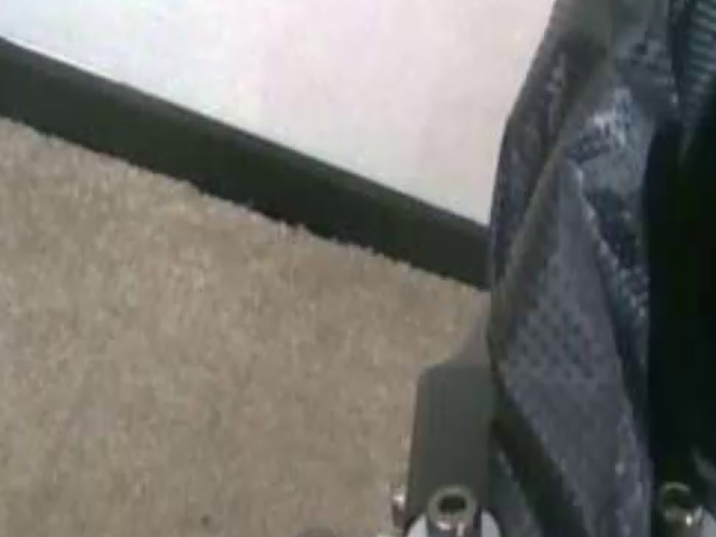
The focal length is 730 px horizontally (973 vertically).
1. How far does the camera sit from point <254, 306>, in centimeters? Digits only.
56.2
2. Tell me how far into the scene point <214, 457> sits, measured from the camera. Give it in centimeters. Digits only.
50.4
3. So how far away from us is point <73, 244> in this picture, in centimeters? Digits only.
54.4
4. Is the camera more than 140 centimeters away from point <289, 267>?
no
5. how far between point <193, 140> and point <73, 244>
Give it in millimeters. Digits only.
100
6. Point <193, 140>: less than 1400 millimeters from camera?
yes
